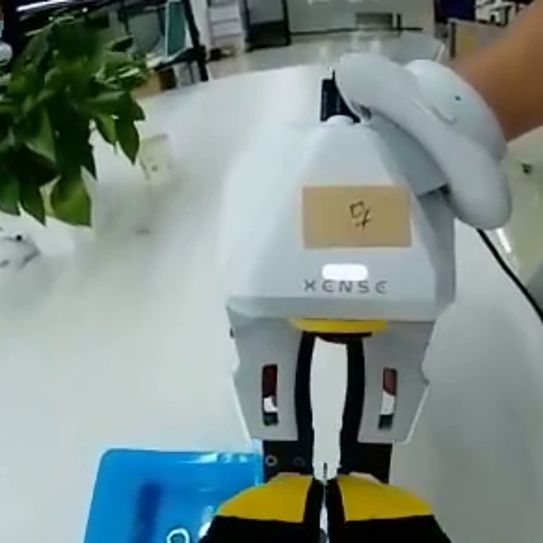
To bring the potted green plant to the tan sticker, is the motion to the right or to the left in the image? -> right
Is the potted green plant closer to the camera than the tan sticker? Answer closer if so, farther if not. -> farther
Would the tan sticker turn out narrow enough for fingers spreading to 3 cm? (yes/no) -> yes
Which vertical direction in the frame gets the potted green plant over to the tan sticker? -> down
